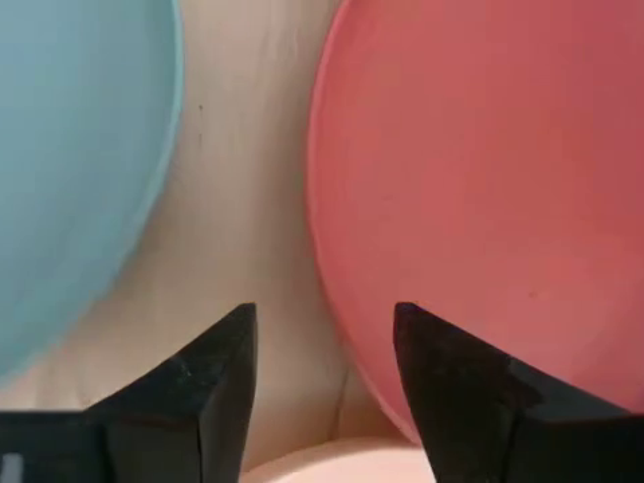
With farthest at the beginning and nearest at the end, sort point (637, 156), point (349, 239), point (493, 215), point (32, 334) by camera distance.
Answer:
1. point (637, 156)
2. point (493, 215)
3. point (349, 239)
4. point (32, 334)

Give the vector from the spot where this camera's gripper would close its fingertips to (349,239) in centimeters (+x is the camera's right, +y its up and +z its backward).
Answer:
(0.6, 2.0, -2.7)

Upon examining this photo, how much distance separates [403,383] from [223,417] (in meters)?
0.047

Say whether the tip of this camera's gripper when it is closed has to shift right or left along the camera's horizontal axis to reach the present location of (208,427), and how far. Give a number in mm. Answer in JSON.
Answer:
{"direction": "left", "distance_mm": 19}

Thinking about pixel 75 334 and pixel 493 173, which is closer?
pixel 75 334

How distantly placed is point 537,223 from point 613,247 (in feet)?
0.128

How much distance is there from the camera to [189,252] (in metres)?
0.125

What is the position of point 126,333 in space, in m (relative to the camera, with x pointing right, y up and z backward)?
(-0.055, -0.026, -0.119)

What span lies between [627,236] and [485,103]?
0.273ft

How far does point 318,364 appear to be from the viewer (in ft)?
0.468

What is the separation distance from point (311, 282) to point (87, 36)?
0.094m

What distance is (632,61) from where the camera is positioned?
176 mm

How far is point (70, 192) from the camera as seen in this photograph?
4.38 inches

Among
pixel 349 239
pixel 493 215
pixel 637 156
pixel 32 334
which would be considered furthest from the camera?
pixel 637 156

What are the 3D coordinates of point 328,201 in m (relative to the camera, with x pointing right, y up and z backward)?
(0.002, 0.012, -0.132)

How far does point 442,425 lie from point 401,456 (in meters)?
0.076

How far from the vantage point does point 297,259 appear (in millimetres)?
137

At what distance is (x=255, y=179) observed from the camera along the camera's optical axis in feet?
0.429

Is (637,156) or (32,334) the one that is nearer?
(32,334)

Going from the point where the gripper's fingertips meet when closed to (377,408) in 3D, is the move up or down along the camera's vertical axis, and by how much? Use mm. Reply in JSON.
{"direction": "down", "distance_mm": 39}

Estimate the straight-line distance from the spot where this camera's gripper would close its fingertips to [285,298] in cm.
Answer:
3.1

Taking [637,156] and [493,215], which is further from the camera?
[637,156]

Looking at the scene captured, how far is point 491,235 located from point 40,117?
0.475 ft

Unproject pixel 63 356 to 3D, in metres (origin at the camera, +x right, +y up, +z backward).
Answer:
(-0.070, -0.031, -0.113)

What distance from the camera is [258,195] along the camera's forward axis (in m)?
0.131

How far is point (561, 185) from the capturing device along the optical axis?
167mm

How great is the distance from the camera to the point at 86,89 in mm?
111
